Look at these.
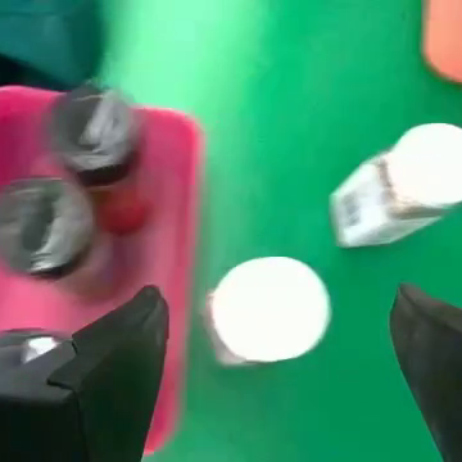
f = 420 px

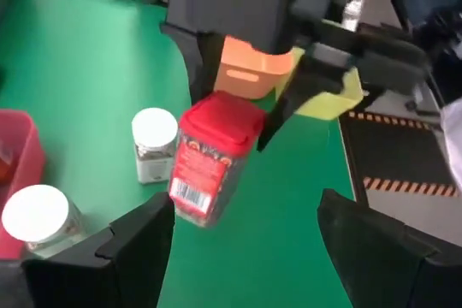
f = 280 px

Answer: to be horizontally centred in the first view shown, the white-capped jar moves left.
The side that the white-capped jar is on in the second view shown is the left.
